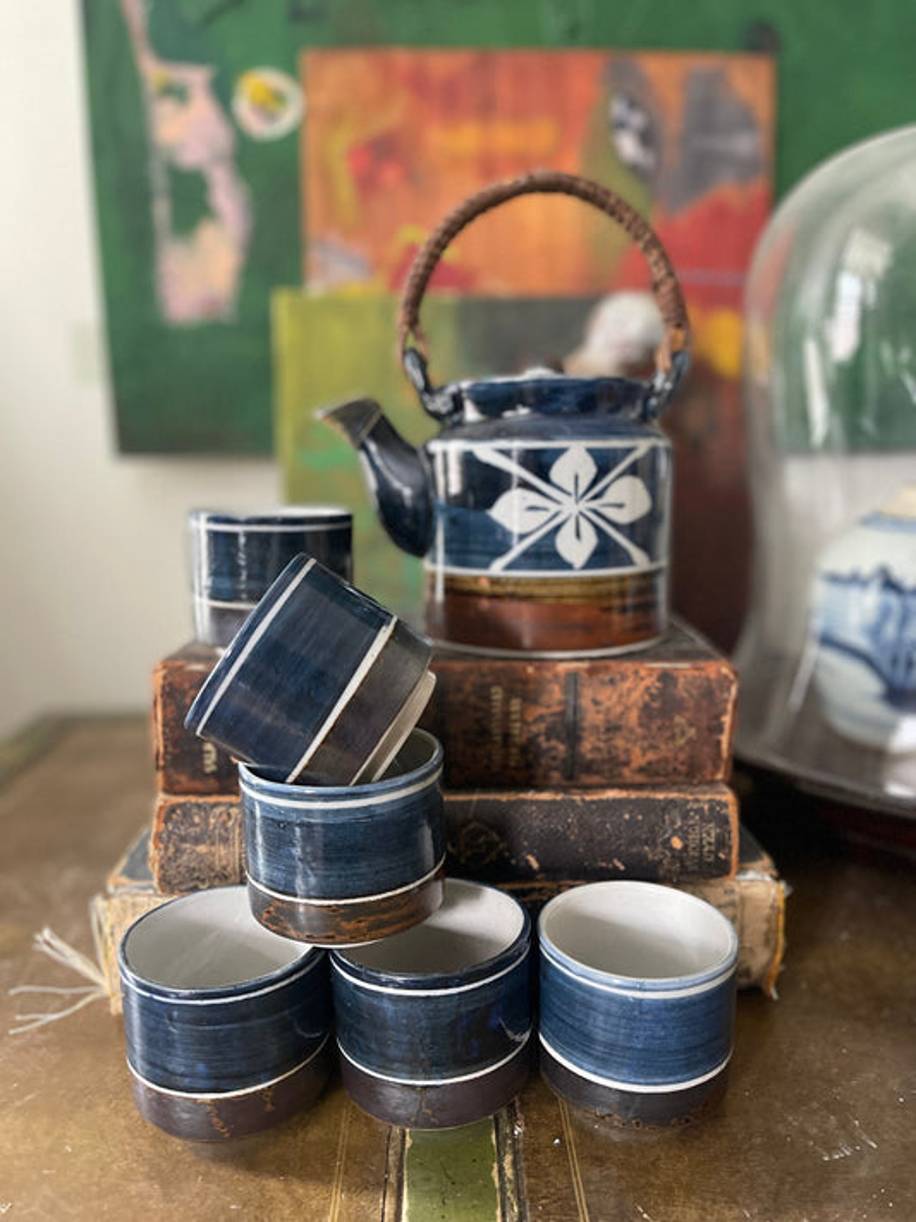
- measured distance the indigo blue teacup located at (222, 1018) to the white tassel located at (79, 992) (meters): 0.120
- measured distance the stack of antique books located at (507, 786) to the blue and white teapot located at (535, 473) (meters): 0.127
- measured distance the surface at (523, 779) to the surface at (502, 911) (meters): 0.059
